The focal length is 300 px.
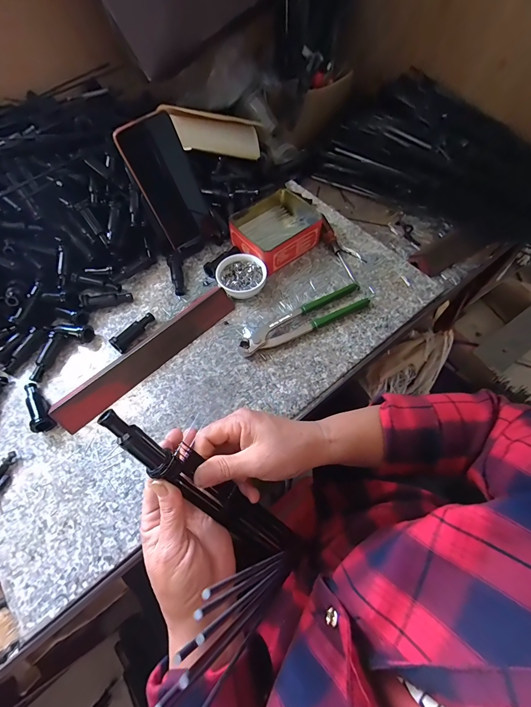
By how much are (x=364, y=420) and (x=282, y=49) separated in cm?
68.2

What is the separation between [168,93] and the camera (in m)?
0.526

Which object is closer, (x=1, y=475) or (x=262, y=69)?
(x=1, y=475)

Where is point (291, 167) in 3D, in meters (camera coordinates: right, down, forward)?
(0.053, -0.385, 0.629)

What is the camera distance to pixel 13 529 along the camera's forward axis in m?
0.317

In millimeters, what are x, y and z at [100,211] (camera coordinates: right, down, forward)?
(-245, -211, 452)

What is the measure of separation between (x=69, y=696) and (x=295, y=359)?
1.186 metres

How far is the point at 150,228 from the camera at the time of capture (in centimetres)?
47.3

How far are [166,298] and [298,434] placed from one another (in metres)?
0.300

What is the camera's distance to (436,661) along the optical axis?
180 millimetres

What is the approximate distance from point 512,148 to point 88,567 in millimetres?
819

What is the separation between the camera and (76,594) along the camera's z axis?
0.957 feet

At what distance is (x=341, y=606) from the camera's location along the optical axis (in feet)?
0.725

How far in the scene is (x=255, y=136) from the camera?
615 millimetres

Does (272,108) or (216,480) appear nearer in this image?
(216,480)

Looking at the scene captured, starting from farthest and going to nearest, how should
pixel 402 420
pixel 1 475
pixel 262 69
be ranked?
pixel 262 69, pixel 1 475, pixel 402 420

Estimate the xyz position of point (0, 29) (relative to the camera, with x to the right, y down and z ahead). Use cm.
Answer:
(-41.2, -50.3, 47.3)

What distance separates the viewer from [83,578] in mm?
297

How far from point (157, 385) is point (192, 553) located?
0.209 meters

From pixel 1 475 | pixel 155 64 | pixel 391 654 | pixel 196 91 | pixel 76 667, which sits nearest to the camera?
pixel 391 654

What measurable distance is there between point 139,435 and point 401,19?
84.3 cm

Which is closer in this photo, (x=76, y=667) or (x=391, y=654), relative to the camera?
(x=391, y=654)

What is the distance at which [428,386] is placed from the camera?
909 mm
